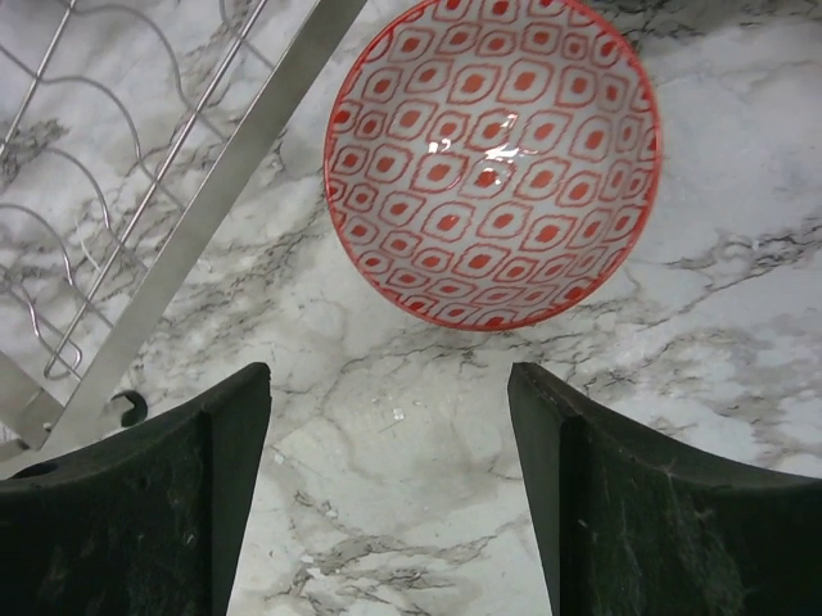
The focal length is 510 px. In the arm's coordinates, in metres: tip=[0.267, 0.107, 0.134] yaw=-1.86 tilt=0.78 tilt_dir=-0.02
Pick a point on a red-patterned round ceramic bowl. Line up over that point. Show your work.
Red-patterned round ceramic bowl: at (495, 153)
Spot straight below the gripper: (455, 314)
Error right in the image ≈ 0.021 m
Error up in the image ≈ 0.075 m
Image right, in the arm's axes = (cos(yaw), sin(yaw)) = (cos(-1.86), sin(-1.86)) = (-0.285, -0.958)
Image up, in the arm's axes = (-sin(yaw), cos(yaw)) = (0.958, -0.285)
Move = error right × image right + error up × image up = 0.021 × (-0.285, -0.958) + 0.075 × (0.958, -0.285) = (0.066, -0.041) m
Goal = tip + move = (0.267, 0.107) + (0.066, -0.041) = (0.333, 0.066) m
Length of the move = √(0.066² + (-0.041)²) = 0.078 m
Lined up to begin with (within 0.02 m)? 0.078 ≥ 0.02, so no
